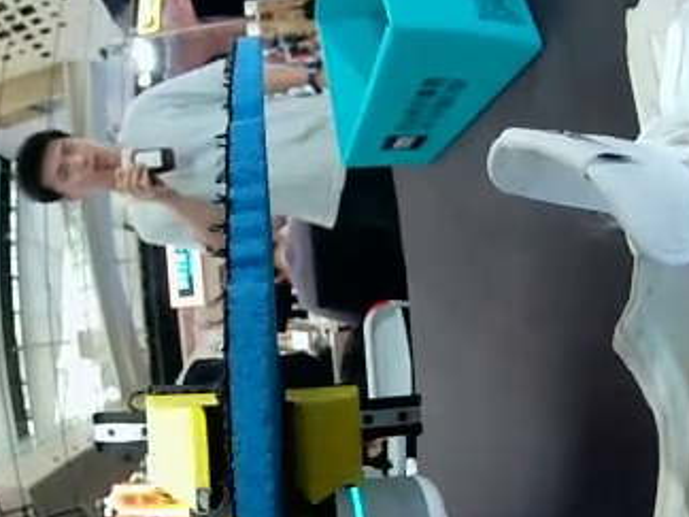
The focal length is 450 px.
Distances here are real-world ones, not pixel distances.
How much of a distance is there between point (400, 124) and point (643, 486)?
443 millimetres

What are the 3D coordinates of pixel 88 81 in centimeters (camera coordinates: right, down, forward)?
(-341.4, -268.9, 524.7)

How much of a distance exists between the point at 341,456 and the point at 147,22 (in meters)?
6.708

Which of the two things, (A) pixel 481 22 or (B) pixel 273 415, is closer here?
(B) pixel 273 415

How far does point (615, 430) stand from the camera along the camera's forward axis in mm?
287

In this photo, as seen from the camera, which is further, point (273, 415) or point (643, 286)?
point (643, 286)

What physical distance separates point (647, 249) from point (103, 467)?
7.561 meters

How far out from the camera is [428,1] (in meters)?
0.328

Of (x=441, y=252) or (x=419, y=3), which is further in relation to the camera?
(x=441, y=252)

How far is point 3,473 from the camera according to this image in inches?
163.51

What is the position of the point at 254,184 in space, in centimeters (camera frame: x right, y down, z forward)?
(-1.6, -1.4, 8.1)

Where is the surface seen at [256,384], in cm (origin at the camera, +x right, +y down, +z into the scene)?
(-1.4, 2.0, 6.8)

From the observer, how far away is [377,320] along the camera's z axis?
1.350 metres

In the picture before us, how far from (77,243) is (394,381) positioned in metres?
6.497

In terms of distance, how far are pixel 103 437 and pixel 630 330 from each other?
215 millimetres

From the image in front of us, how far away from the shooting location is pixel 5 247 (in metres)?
5.234

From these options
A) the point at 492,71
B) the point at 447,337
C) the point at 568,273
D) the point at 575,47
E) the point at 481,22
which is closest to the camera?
the point at 575,47

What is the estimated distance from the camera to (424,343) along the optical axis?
0.808m

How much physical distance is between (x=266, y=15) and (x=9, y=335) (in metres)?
5.593

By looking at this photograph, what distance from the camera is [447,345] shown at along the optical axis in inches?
27.00

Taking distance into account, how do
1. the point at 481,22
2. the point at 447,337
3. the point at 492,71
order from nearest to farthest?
the point at 481,22 → the point at 492,71 → the point at 447,337

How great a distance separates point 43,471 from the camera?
474.7 centimetres

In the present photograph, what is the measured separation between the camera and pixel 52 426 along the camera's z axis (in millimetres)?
5344
